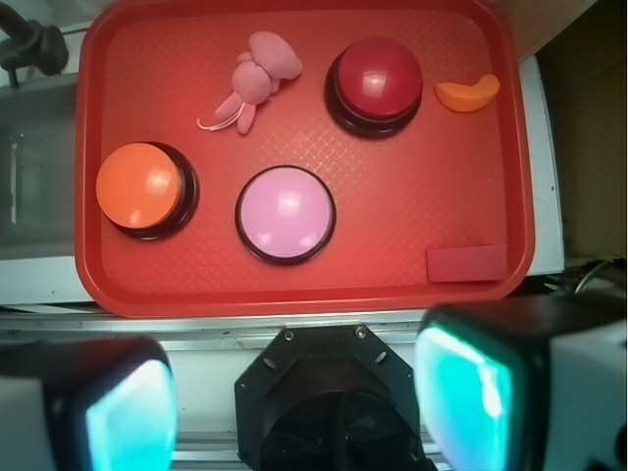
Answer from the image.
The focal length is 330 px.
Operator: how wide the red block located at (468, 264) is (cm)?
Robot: About 3.0 cm, judging by the image.
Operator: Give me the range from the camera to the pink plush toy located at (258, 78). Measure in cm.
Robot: 27.0 cm or so.
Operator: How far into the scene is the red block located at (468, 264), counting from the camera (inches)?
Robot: It's roughly 11.2 in from the lens.
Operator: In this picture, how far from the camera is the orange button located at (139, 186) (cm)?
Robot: Roughly 25.7 cm from the viewpoint.
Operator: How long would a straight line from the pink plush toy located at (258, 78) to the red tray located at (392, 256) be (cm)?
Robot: I'd say 19.5 cm.
